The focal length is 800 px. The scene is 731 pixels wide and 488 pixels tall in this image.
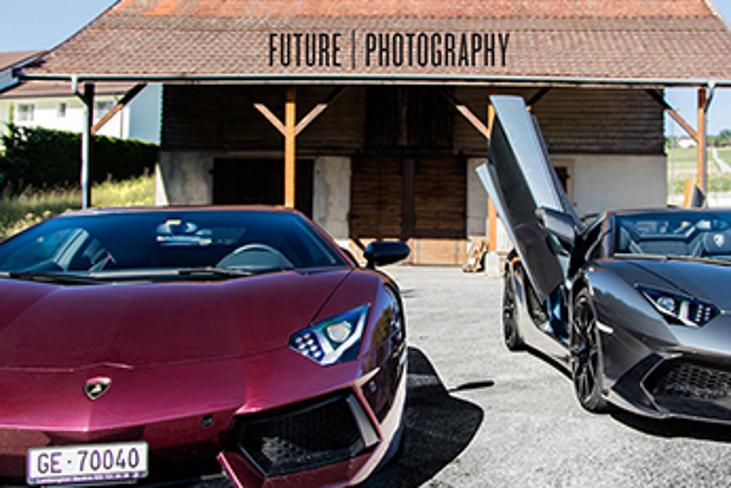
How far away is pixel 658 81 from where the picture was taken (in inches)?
465

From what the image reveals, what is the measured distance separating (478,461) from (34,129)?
21.9 metres

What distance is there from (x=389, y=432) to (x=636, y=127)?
13.6 m

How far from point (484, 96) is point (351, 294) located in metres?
12.8

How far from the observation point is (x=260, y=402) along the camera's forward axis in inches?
96.0

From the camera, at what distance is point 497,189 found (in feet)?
19.2

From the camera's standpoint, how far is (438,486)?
310 cm

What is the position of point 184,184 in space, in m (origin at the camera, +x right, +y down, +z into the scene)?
(-3.60, -1.22, 16.45)

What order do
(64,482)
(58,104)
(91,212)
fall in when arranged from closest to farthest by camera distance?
(64,482), (91,212), (58,104)

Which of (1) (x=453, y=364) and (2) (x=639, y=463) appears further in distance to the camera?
(1) (x=453, y=364)

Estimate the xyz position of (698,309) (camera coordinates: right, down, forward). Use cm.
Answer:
(145, 29, 343)

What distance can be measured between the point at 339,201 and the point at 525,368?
11.1 m

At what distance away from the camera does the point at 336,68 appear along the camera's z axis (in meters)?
12.8

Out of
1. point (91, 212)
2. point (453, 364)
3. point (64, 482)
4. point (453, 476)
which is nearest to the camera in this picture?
point (64, 482)

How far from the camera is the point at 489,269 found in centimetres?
1324

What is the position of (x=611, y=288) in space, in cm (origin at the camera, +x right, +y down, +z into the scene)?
(121, 22, 389)

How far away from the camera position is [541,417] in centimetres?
401

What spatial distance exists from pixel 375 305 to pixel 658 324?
4.31 feet

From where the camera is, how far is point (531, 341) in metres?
5.30

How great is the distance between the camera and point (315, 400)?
2538 millimetres

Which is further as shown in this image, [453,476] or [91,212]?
[91,212]

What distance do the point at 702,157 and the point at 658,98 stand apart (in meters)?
1.47

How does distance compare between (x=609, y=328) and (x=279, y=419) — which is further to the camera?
(x=609, y=328)
